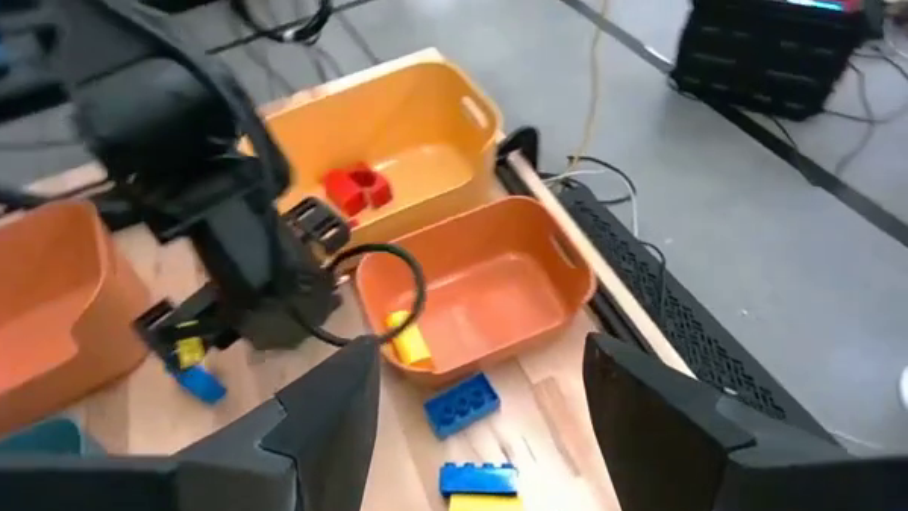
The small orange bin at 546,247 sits 0.516 meters from the camera.
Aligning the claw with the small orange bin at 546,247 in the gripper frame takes 0.112 meters to the right and 0.099 meters down.
